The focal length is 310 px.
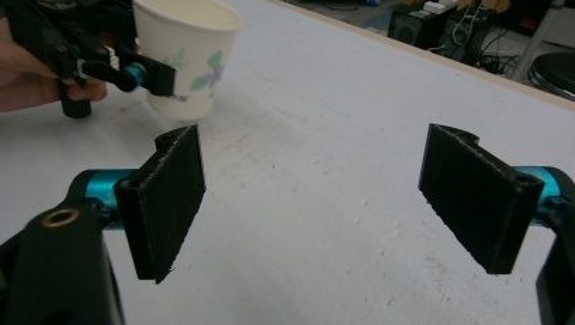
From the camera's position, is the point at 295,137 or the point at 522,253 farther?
the point at 295,137

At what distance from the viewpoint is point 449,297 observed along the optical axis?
0.185 metres

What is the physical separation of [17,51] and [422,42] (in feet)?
5.490

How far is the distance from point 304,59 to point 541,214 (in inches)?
14.73

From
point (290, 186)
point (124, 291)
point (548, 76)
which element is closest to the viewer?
point (124, 291)

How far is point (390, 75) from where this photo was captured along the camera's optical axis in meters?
0.389

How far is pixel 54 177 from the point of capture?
24.7cm

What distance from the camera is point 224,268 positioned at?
0.195m

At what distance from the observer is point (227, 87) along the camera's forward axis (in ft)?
1.169

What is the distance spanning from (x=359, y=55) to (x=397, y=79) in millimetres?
76

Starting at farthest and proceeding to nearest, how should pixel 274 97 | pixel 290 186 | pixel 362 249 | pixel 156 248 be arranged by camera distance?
pixel 274 97, pixel 290 186, pixel 362 249, pixel 156 248

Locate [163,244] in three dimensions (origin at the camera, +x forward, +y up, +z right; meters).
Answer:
(0.078, -0.021, -0.032)

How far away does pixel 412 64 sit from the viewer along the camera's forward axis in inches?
16.36

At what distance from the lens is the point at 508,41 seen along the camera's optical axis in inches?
80.72

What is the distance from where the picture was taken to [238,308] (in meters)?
0.177

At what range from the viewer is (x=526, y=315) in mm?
179

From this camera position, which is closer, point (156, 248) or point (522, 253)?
point (156, 248)

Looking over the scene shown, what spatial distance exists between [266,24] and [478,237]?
1.645 feet

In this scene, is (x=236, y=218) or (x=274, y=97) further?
(x=274, y=97)

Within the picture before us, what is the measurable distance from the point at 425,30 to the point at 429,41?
0.308 ft

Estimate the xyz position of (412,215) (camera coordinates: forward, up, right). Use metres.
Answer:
(0.229, -0.040, 0.094)

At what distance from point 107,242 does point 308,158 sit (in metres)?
0.165

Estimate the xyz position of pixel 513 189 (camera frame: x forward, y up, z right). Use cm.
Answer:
(7.0, -0.6, 5.2)
